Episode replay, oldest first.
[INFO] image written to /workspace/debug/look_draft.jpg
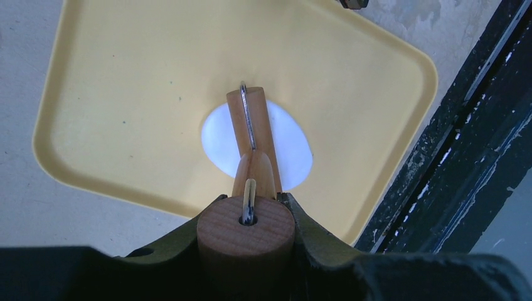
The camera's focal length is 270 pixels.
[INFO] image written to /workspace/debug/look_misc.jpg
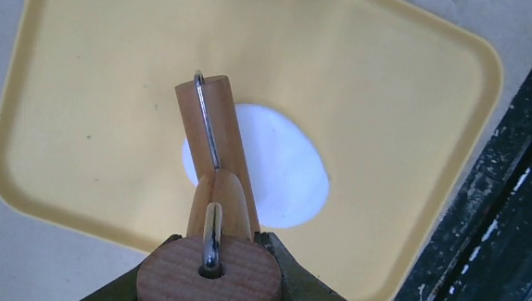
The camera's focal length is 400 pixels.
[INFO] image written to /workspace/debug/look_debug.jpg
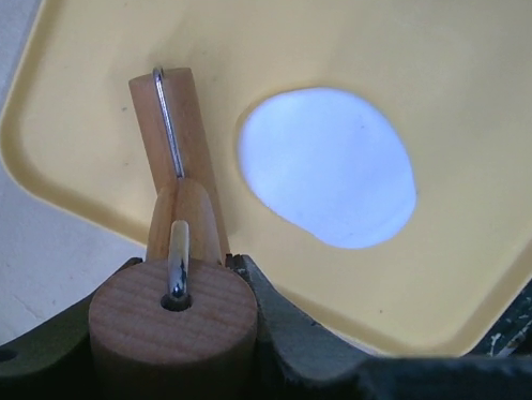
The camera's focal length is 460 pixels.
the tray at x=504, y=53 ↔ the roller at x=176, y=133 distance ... 0.178 meters
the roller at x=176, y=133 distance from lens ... 0.204 meters
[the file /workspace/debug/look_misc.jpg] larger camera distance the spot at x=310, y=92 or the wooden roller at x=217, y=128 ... The spot at x=310, y=92
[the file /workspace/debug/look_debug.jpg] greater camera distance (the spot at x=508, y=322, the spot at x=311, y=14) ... The spot at x=508, y=322
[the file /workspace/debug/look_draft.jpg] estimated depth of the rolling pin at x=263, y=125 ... 0.216 meters
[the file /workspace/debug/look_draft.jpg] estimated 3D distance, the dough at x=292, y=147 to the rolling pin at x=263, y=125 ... 0.049 meters
